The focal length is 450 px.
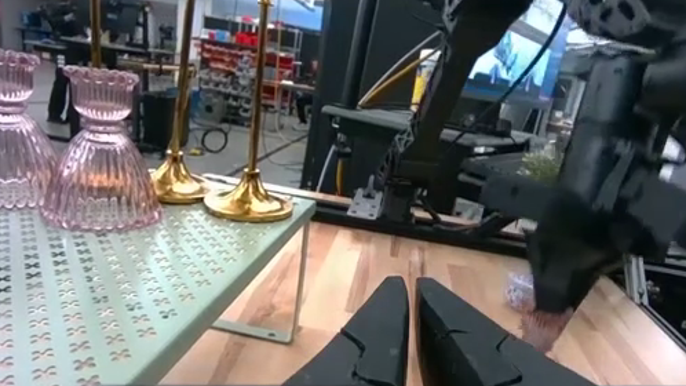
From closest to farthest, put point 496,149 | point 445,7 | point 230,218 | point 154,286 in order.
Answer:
point 154,286
point 230,218
point 445,7
point 496,149

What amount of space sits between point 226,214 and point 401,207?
1.542 ft

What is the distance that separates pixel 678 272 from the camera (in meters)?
0.635

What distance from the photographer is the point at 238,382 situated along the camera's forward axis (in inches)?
13.52

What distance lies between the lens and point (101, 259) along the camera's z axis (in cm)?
22.6

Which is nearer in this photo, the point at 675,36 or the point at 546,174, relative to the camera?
the point at 675,36

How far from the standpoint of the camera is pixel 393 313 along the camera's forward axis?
0.268ft

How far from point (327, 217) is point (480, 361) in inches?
25.97

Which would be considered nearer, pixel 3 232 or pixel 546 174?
pixel 3 232

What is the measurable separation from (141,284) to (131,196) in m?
0.085

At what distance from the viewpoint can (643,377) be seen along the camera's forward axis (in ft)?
1.396

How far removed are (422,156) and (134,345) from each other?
57.3 cm

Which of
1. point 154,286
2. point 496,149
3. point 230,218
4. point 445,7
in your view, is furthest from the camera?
point 496,149

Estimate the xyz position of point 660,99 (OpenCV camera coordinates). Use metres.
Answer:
(0.203, -0.060, 0.274)

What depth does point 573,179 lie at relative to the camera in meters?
0.314

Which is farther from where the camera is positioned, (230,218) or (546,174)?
(546,174)

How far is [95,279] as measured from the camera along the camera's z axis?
209 mm

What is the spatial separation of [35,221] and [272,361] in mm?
203

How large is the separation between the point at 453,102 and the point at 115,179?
0.469 meters

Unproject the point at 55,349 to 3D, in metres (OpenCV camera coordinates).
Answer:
(-0.103, 0.056, 0.162)

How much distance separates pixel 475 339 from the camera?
7.0 centimetres

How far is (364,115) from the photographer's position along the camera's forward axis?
45.00 inches

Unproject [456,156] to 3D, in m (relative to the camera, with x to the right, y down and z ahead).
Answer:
(0.249, -0.079, 0.965)
